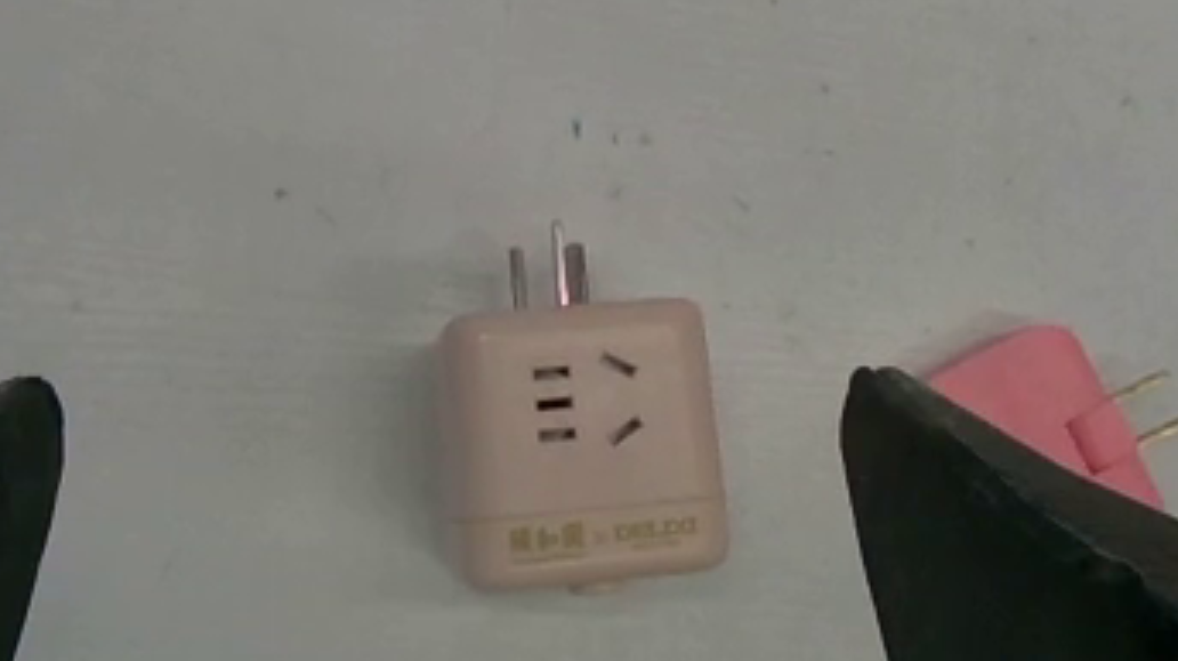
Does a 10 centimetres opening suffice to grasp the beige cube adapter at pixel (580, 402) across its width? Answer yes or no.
yes
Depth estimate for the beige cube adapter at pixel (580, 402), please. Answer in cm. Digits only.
27.6
